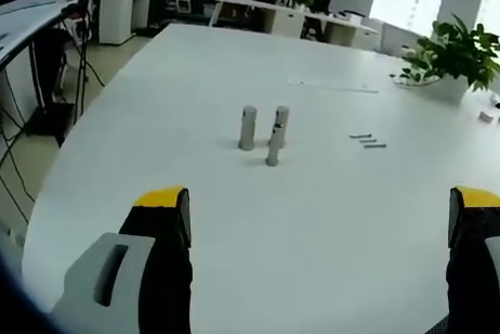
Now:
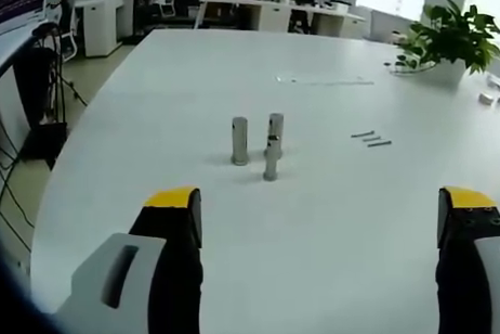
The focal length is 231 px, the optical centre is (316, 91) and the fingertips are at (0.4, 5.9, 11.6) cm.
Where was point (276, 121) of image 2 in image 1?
[282, 113]
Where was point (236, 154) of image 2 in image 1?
[243, 140]
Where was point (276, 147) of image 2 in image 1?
[279, 136]
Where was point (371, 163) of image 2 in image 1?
[367, 162]
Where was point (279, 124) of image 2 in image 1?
[285, 116]
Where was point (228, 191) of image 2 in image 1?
[232, 174]
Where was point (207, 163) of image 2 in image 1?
[214, 146]
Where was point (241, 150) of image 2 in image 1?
[248, 136]
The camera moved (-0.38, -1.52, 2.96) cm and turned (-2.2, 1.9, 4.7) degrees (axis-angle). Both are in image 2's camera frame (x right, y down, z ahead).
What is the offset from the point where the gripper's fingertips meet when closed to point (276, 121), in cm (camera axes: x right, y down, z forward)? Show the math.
Match in image 1: (282, 113)
Lens distortion: small
With the camera's turn undone = (282, 113) rotated by (2.2, -1.9, -4.7) degrees = (276, 107)
Disparity in y = 107 - 121 = -14 px
Pixels from centre = 107 - 91 = 16 px
Depth = (focal length * move down - pixels from centre * move ahead) / disparity = (231 * (-1.52) - 16 * 2.96) / (-14) = (-351.12 - 47.36) / (-14) = -398.48 / (-14) = 28.5 cm
Right of the camera = (x - centre x) * depth / focal length = (276 - 316) * 28.5 / 231 = -4.9 cm
Down from the camera = (y - centre y) * depth / focal length = (121 - 91) * 28.5 / 231 = 3.7 cm
From the fingertips = (right, down, depth) - fingertips = (-4.9, 3.7, 28.5) - (0.4, 5.9, 11.6) = (-5.3, -2.2, 16.9) cm
Between the fingers? no
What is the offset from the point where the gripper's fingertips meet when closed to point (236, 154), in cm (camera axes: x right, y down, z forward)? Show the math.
Match in image 1: (243, 140)
Lens distortion: small
With the camera's turn undone = (243, 140) rotated by (2.2, -1.9, -4.7) degrees = (239, 137)
Disparity in y = 137 - 154 = -17 px
Pixels from centre = 137 - 91 = 46 px
Depth = (focal length * move down - pixels from centre * move ahead) / disparity = (231 * (-1.52) - 46 * 2.96) / (-17) = (-351.12 - 136.16) / (-17) = -487.28 / (-17) = 28.7 cm
Right of the camera ~ -10.7 cm
Down from the camera ~ 8.4 cm
From the fingertips = (right, down, depth) - fingertips = (-10.7, 8.4, 28.7) - (0.4, 5.9, 11.6) = (-11.1, 2.5, 17.1) cm
Between the fingers? no
